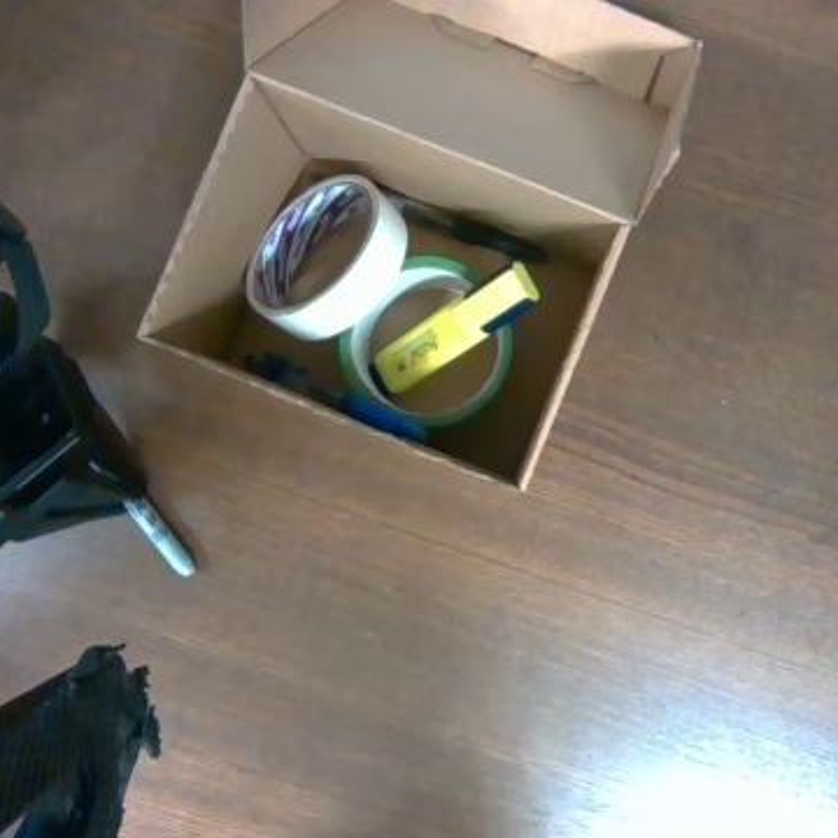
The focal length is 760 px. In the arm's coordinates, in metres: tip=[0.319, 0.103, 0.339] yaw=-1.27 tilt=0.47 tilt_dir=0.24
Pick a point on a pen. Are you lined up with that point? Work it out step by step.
Pen: pixel (164, 541)
Going straight down, the gripper lands at: (494, 502)
Offset right in the picture ≈ -0.189 m
Offset up in the picture ≈ -0.023 m
Picture right, in the arm's axes = (cos(yaw), sin(yaw)) = (cos(-1.27), sin(-1.27)) = (0.296, -0.955)
Picture up, in the arm's axes = (-sin(yaw), cos(yaw)) = (0.955, 0.296)
Move = offset right × picture right + offset up × picture up = -0.189 × (0.296, -0.955) + (-0.023) × (0.955, 0.296) = (-0.078, 0.174) m
Goal = tip + move = (0.319, 0.103) + (-0.078, 0.174) = (0.241, 0.277) m
Distance to move = √((-0.078)² + 0.174²) = 0.191 m
Lined up (within 0.02 m)? 0.191 ≥ 0.02, so no
